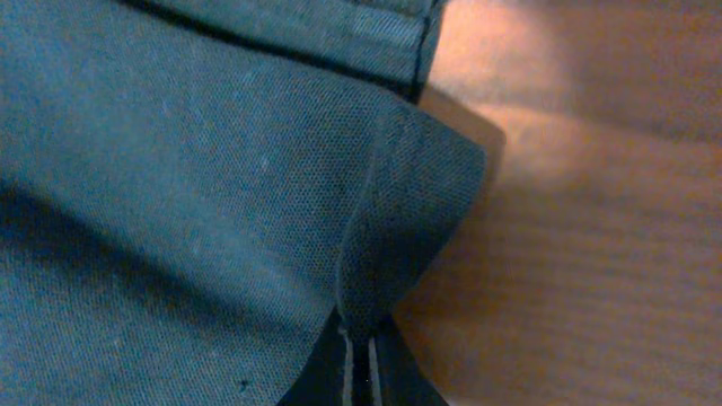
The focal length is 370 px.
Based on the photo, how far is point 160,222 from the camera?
0.372 ft

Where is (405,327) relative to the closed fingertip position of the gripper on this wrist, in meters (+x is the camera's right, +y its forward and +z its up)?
(0.013, 0.003, 0.001)

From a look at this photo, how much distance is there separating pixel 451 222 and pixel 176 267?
0.08 m

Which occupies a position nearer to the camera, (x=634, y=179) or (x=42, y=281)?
(x=634, y=179)

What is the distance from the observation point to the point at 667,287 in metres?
0.09

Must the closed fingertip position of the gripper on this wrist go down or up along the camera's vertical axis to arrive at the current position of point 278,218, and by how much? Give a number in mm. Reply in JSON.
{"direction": "up", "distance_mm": 30}

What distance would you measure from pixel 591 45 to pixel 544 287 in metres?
0.06

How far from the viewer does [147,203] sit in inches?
4.50

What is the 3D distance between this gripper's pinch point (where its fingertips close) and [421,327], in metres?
0.02

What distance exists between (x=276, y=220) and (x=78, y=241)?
0.07 meters

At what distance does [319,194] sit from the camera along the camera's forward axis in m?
0.10

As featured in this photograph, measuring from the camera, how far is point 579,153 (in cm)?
8.9

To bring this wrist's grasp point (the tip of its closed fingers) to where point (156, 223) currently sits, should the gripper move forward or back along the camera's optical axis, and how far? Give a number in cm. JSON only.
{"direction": "forward", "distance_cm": 1.9}

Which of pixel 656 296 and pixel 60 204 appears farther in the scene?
pixel 60 204

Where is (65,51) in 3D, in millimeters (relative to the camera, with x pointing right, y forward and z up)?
(-92, 114, 47)

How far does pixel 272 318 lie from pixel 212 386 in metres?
0.03

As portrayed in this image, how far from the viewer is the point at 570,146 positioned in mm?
90

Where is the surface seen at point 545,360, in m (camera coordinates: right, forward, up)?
(0.047, 0.090, -0.040)

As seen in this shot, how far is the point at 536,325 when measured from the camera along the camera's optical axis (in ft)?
0.30

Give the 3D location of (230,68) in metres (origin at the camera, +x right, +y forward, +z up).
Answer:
(-0.036, 0.102, 0.037)

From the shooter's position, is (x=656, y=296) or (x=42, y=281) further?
(x=42, y=281)

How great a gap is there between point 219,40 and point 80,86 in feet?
0.16

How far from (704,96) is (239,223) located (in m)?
0.12

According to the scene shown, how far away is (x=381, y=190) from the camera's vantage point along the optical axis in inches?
3.56

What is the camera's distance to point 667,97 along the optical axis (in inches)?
3.36
